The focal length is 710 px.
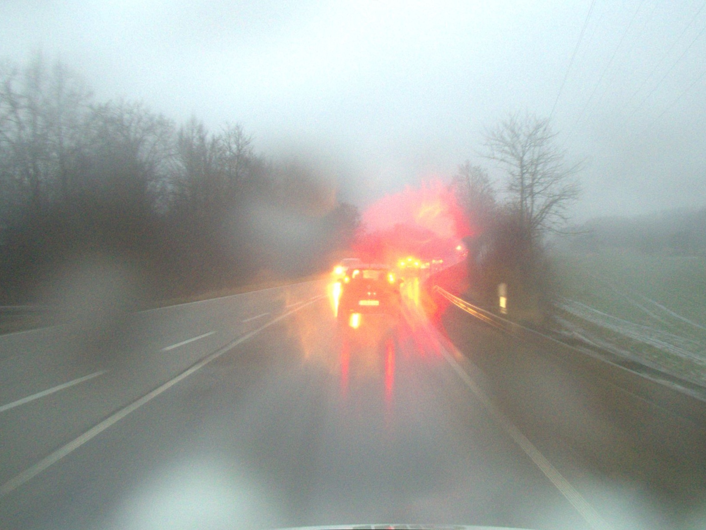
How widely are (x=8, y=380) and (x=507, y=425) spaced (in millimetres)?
6044

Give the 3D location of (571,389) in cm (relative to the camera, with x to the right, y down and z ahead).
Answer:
(264, 144, 854)

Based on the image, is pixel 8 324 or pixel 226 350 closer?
pixel 226 350

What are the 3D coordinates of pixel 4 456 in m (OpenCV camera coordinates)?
(-2.76, 1.44, 5.73)

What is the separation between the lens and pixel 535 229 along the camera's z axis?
101 feet

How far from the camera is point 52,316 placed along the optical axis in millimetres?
17623

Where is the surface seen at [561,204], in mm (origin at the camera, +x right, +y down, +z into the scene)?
(8290, -2296, 28022)

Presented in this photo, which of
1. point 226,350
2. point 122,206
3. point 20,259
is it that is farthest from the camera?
point 122,206

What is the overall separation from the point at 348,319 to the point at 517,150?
1448 cm

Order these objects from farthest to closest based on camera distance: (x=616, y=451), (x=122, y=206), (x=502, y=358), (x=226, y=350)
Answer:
(x=122, y=206)
(x=226, y=350)
(x=502, y=358)
(x=616, y=451)

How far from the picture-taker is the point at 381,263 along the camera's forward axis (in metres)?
17.5

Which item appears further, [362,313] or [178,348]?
[362,313]

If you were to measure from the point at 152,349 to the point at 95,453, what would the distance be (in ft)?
21.7

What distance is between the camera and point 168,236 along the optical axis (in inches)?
1376

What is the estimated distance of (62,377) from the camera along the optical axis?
9380mm

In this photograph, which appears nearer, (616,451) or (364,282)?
(616,451)

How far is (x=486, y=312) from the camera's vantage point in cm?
1322

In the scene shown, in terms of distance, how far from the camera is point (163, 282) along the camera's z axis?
1287 inches

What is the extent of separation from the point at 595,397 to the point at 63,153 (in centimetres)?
3755

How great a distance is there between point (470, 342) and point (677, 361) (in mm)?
20306

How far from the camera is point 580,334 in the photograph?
30.2 feet

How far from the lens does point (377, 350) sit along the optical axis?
56.5 ft

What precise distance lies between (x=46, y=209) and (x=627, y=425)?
2321 centimetres
